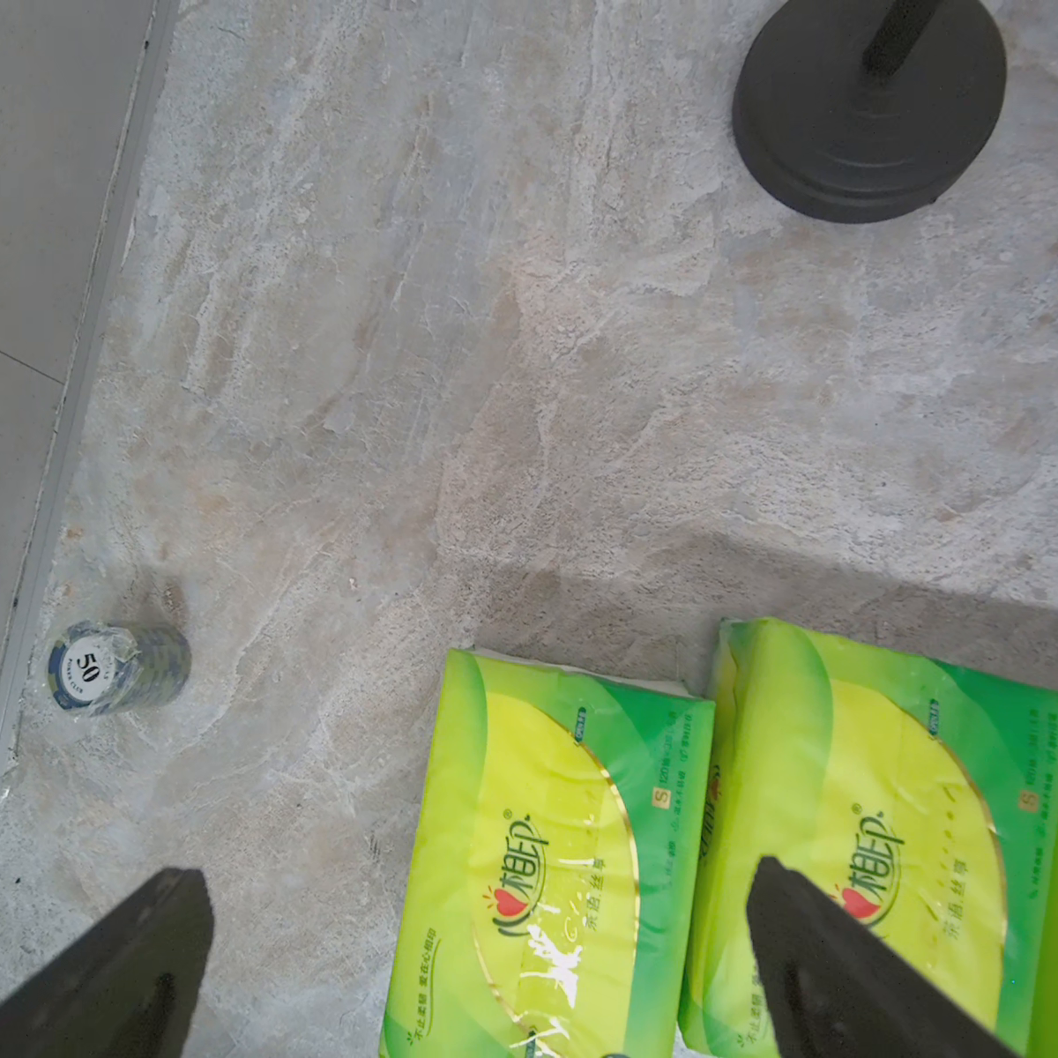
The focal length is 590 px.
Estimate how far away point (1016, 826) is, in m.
0.178
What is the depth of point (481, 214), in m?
0.297
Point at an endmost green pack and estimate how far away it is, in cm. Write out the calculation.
Pixel: (548, 890)
Edge pixels: (413, 852), (690, 897)
Span in pixels = √((690 - 413)² + (897 - 852)²) = 281 px
Real span ≈ 9.1 cm
Depth = focal length × real span / span in pixels = 590 × 9.1 / 281 = 19.1 cm
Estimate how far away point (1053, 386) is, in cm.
25.1
